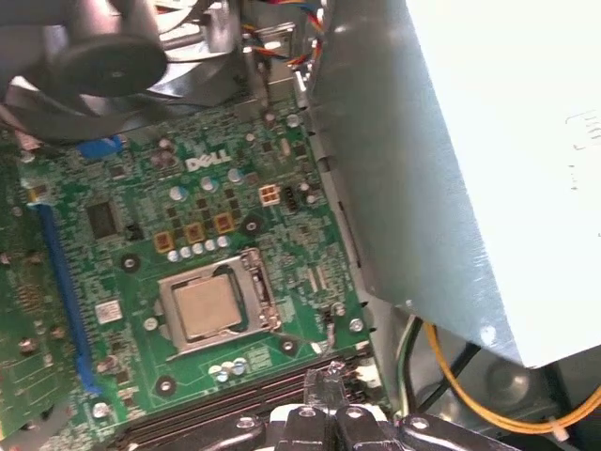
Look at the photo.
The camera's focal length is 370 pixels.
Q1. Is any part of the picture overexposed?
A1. Yes, the upper right is so bright that it looks washed out to white.

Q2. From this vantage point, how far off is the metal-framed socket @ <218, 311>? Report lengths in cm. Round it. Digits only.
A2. 22

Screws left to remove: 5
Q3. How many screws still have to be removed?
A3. There are 5 screws left to remove.

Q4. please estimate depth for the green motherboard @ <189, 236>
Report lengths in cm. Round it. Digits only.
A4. 22

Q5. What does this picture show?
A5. It shows the inside of an open desktop computer, with a green circuit board, an exposed processor, a large metal box and the tip of a gripper at the bottom edge.

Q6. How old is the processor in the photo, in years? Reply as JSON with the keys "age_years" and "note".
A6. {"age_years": null, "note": "The processor's age can't be told from the photo."}

